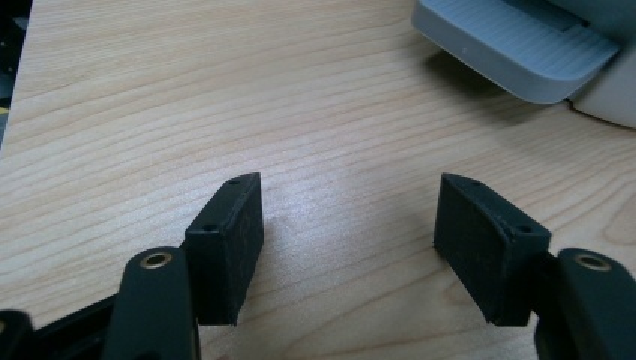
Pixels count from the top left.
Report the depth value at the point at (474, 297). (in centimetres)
7.5 centimeters

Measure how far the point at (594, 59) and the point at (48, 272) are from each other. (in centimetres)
19.7 centimeters

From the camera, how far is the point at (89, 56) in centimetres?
15.3 centimeters

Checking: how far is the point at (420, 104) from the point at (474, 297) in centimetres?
8.6 centimeters

